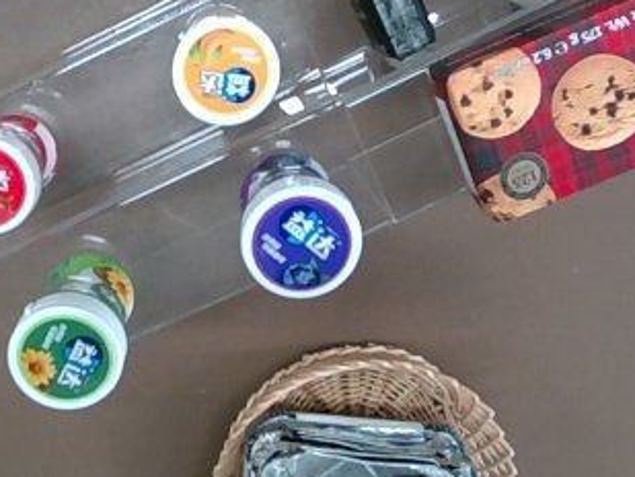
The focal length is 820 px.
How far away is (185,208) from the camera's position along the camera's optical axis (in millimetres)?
548

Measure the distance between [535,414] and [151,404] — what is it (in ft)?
0.97

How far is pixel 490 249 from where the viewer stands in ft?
2.01

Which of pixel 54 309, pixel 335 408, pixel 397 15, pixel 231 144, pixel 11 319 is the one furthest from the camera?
pixel 335 408

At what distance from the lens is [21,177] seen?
0.39m

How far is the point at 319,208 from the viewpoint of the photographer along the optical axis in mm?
368

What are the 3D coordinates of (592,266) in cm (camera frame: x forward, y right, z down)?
(62.5, 19.8, 1.9)

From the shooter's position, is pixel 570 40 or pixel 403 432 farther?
pixel 403 432

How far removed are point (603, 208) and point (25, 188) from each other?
16.20 inches

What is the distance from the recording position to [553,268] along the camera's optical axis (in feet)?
2.04

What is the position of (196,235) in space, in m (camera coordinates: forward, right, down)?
(0.533, -0.080, -0.002)

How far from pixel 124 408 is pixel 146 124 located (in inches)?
8.62

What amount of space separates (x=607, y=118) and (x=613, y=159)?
2.2 cm

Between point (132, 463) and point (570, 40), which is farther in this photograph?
point (132, 463)

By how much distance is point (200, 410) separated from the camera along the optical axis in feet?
2.04

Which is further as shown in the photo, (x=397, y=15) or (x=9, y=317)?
(x=9, y=317)

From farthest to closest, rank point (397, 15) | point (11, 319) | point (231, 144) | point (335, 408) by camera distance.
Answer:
point (335, 408) > point (11, 319) > point (231, 144) > point (397, 15)

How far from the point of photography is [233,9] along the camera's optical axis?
531mm

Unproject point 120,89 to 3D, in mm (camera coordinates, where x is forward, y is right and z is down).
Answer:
(542, -134, -102)

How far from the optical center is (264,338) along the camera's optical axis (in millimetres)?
612

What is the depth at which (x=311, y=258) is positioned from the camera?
376 millimetres

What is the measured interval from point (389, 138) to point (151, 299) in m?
0.19

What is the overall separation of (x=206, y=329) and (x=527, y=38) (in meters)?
0.31
